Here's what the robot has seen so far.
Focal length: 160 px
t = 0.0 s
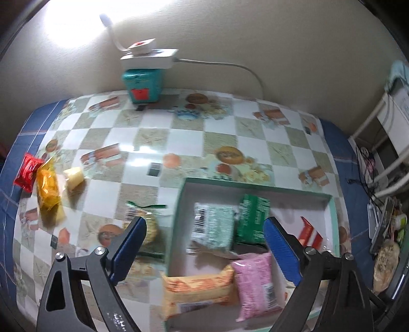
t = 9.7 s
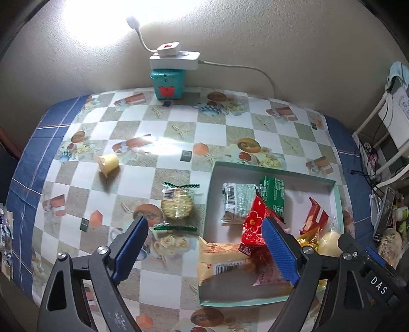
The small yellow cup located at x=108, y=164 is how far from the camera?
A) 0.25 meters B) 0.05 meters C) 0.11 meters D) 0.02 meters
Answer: A)
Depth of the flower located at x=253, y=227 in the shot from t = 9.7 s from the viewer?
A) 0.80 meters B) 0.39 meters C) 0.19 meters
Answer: C)
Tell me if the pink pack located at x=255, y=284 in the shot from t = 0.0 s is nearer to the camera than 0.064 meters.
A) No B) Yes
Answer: A)
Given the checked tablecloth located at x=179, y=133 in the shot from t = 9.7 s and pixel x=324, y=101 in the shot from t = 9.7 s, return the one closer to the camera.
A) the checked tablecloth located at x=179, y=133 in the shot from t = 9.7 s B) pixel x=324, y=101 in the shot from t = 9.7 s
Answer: A)
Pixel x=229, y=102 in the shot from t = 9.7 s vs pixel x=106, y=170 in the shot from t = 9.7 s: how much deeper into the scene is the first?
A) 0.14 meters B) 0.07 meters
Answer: A)
